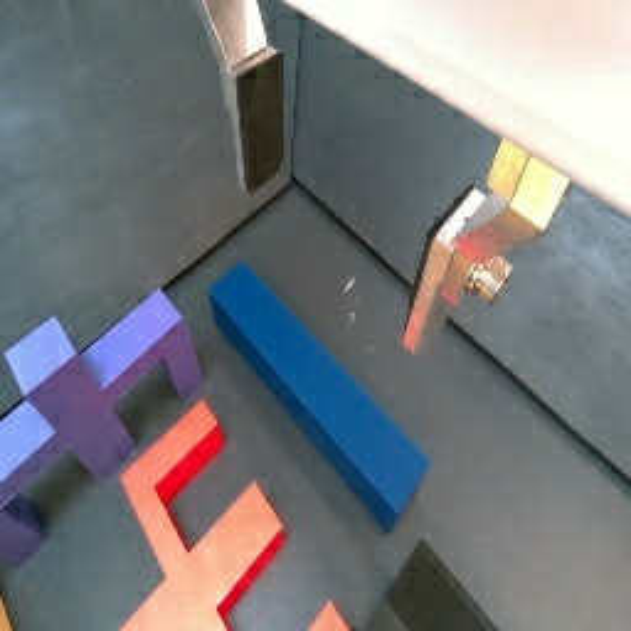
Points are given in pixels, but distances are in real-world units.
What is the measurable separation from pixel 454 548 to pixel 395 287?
181 millimetres

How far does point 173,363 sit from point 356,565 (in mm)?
170

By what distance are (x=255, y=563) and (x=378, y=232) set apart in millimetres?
252

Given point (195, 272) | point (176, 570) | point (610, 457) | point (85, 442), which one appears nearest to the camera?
point (176, 570)

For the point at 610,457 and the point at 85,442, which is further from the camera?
the point at 610,457

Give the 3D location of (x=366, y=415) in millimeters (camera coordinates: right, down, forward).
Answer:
(41, 51, 273)

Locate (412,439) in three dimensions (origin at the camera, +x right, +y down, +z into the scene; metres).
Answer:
(0.083, 0.072, 0.304)

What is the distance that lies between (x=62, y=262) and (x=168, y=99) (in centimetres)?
14.5

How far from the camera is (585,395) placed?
29.2 centimetres

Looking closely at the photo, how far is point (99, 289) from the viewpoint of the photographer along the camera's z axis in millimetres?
335

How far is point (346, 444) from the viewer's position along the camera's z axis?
0.263 m

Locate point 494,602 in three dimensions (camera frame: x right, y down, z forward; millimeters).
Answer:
(123, 141, 252)

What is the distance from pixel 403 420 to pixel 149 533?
0.194 m

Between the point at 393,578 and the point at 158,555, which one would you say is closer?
the point at 158,555

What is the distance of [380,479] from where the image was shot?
25.2 centimetres

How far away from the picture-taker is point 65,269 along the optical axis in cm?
31.9

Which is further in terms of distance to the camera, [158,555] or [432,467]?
[432,467]

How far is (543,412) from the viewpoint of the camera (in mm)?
315

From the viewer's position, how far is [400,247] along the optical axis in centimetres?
37.2

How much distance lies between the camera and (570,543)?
0.882 ft

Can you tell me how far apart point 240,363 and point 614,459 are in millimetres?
296

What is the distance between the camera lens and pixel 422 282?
0.417 ft

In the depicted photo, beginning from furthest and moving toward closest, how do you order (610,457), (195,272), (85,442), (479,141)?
1. (195,272)
2. (479,141)
3. (610,457)
4. (85,442)
